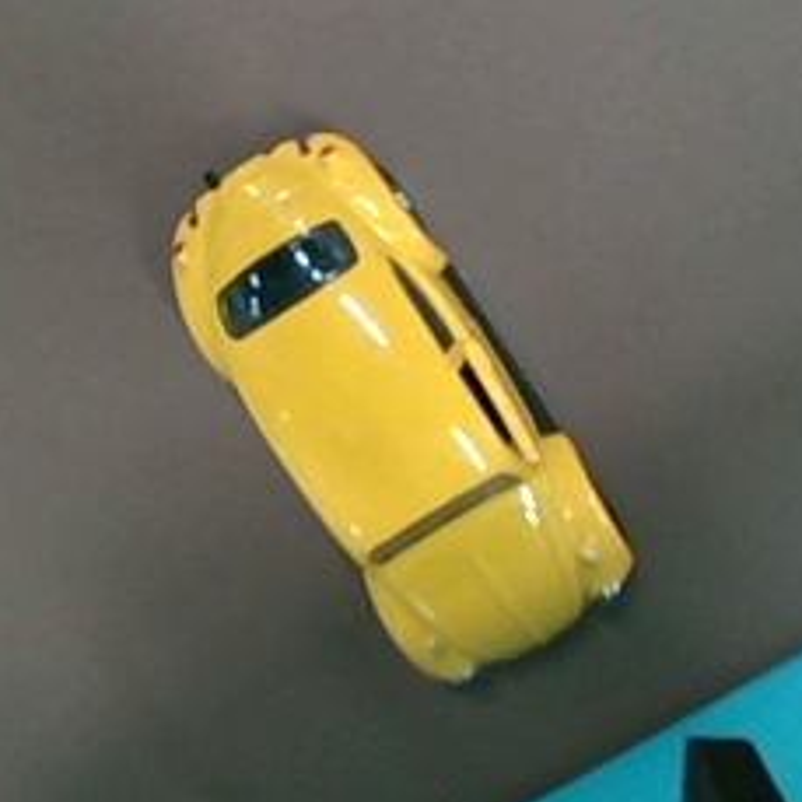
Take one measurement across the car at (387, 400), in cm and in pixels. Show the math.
True size ≈ 10.5 cm
Opposite edges: (233, 169), (548, 641)
Size in pixels = √((548 - 233)² + (641 - 169)²) = 567 px
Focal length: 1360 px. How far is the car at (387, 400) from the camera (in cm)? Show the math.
Depth = focal length · true size / size in pixels = 1360 · 10.5 / 567 = 25.2 cm
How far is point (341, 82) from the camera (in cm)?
25.4
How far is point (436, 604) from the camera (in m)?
0.24
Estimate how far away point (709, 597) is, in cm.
26.4
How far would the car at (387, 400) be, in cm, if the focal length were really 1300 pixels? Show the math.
Depth = focal length · true size / size in pixels = 1300 · 10.5 / 567 = 24.1 cm
